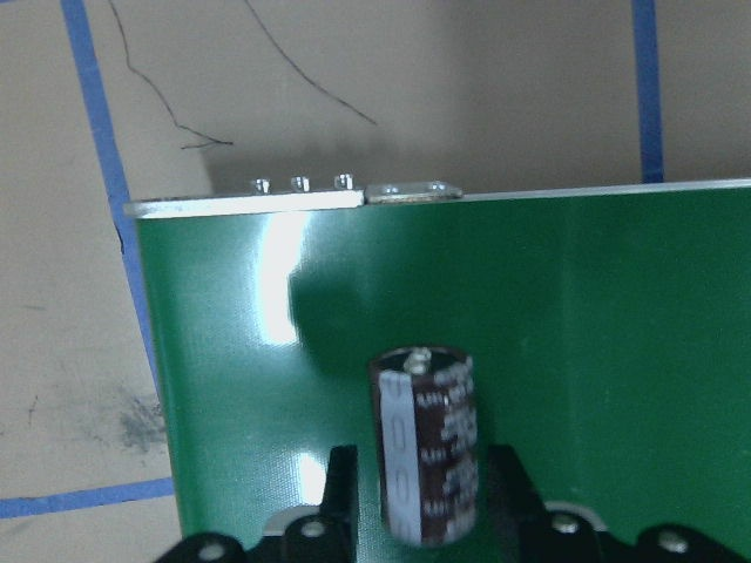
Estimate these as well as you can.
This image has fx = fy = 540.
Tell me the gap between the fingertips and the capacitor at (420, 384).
Approx. 3.0 centimeters.
